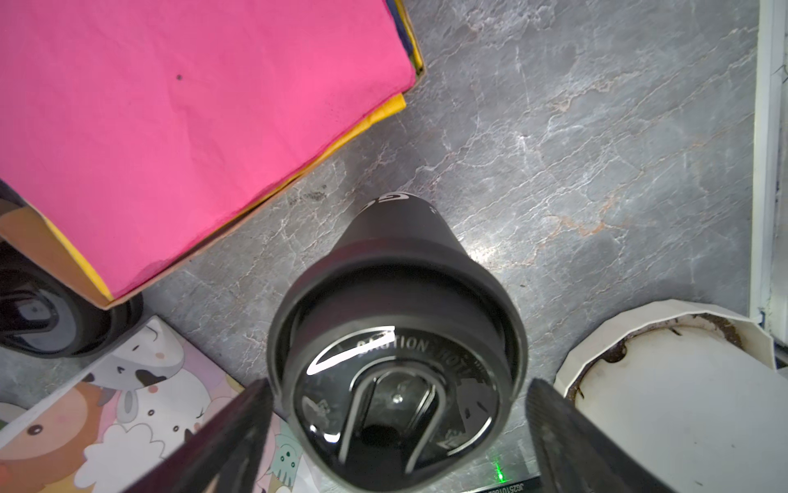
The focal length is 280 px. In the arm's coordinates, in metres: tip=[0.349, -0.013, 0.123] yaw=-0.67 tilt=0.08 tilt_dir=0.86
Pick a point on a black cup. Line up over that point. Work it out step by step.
Black cup: pixel (398, 353)
Where the gripper would land: (397, 397)
Gap right in the picture ≈ 0.000 m
Gap up in the picture ≈ 0.028 m
Picture right, in the arm's axes = (cos(yaw), sin(yaw)) = (cos(-0.67), sin(-0.67)) = (0.784, -0.621)
Picture up, in the arm's axes = (-sin(yaw), cos(yaw)) = (0.621, 0.784)
Move = gap right × picture right + gap up × picture up = 0.000 × (0.784, -0.621) + 0.028 × (0.621, 0.784) = (0.017, 0.022) m
New position = tip + move = (0.349, -0.013) + (0.017, 0.022) = (0.366, 0.009) m
Length of the move = √(0.017² + 0.022²) = 0.028 m
Lined up to begin with (within 0.02 m)? 0.028 ≥ 0.02, so no
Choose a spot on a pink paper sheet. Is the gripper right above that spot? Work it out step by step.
Pink paper sheet: pixel (168, 105)
Where the gripper would land: (397, 397)
Gap right in the picture ≈ -0.099 m
Gap up in the picture ≈ 0.088 m
Picture right, in the arm's axes = (cos(yaw), sin(yaw)) = (cos(-0.67), sin(-0.67)) = (0.784, -0.621)
Picture up, in the arm's axes = (-sin(yaw), cos(yaw)) = (0.621, 0.784)
Move = gap right × picture right + gap up × picture up = -0.099 × (0.784, -0.621) + 0.088 × (0.621, 0.784) = (-0.023, 0.130) m
New position = tip + move = (0.349, -0.013) + (-0.023, 0.130) = (0.326, 0.117) m
Length of the move = √((-0.023)² + 0.130²) = 0.132 m
Lined up (within 0.02 m)? 0.132 ≥ 0.02, so no
